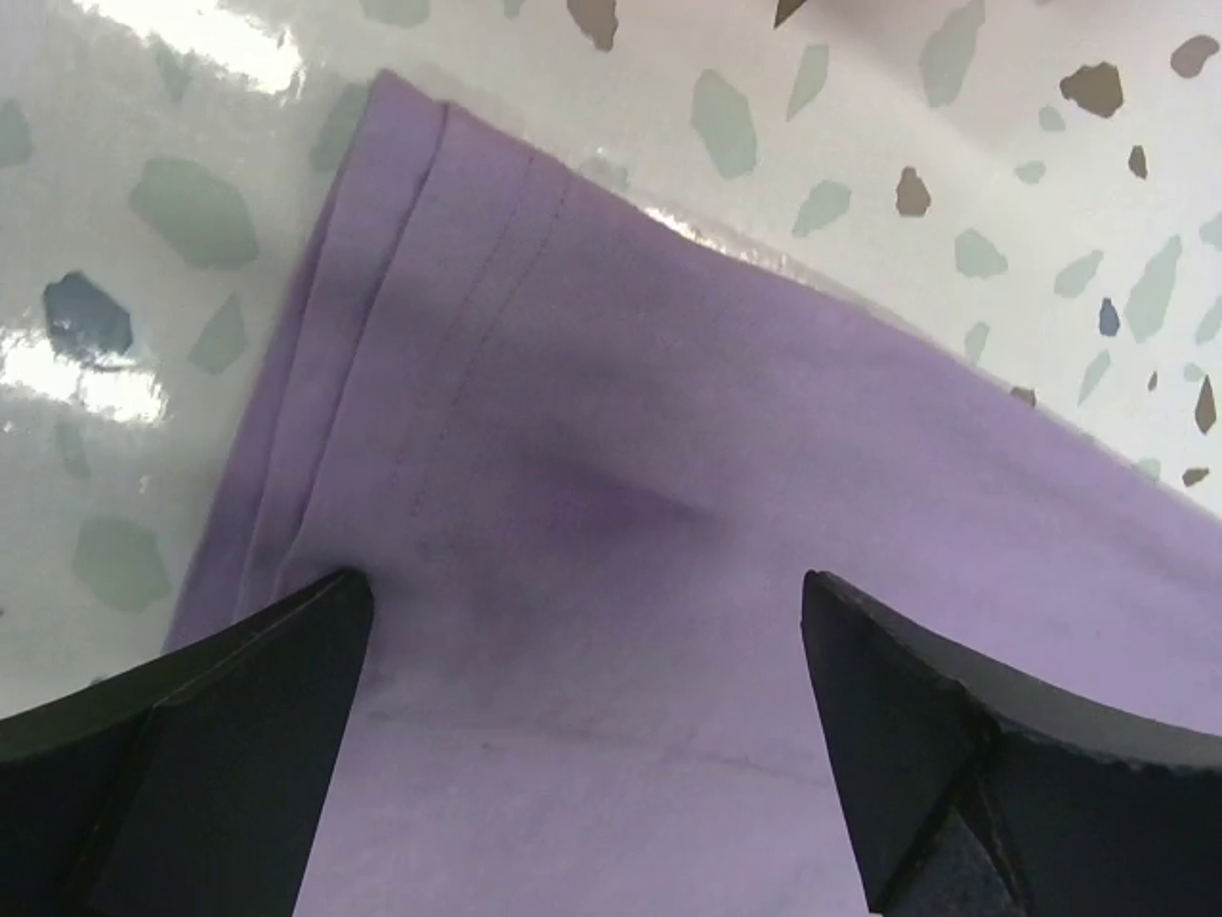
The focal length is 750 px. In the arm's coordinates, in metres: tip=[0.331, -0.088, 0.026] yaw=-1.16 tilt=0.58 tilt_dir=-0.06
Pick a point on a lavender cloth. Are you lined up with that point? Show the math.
Lavender cloth: at (587, 438)
Going straight down, the gripper lands at: (562, 551)
Offset right in the picture ≈ 0.005 m
Offset up in the picture ≈ 0.026 m
Picture right, in the arm's axes = (cos(yaw), sin(yaw)) = (cos(-1.16), sin(-1.16)) = (0.399, -0.917)
Picture up, in the arm's axes = (-sin(yaw), cos(yaw)) = (0.917, 0.399)
Move = offset right × picture right + offset up × picture up = 0.005 × (0.399, -0.917) + 0.026 × (0.917, 0.399) = (0.026, 0.006) m
Goal = tip + move = (0.331, -0.088) + (0.026, 0.006) = (0.357, -0.082) m
Distance to move = √(0.026² + 0.006²) = 0.027 m
Lined up (within 0.02 m)? 0.027 ≥ 0.02, so no
